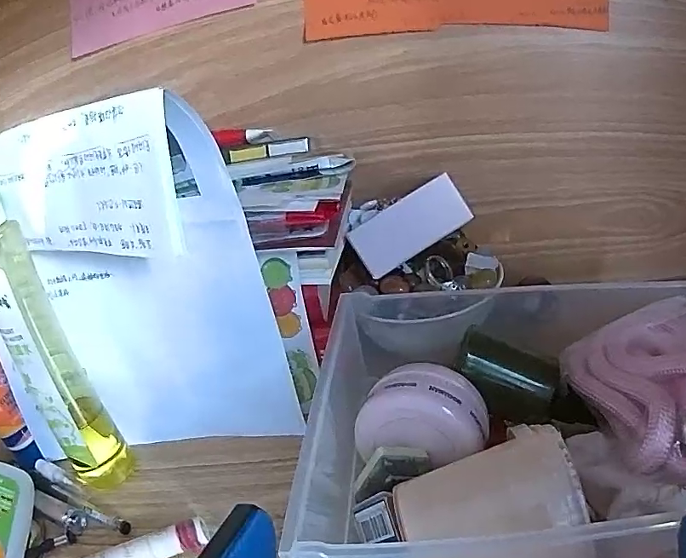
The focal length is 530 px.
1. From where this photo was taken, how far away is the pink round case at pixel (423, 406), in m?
Approximately 0.213 meters
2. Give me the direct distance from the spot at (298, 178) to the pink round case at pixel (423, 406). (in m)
Approximately 0.143 meters
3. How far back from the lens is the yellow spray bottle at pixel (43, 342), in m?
Approximately 0.259 meters
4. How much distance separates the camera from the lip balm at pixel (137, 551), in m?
Approximately 0.233 meters
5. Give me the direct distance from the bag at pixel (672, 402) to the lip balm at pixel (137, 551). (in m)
Approximately 0.267 meters
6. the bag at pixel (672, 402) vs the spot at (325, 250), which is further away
The spot at (325, 250)
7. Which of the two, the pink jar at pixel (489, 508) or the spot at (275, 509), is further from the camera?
The spot at (275, 509)
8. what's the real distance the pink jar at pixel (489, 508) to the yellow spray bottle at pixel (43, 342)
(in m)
Approximately 0.246 meters
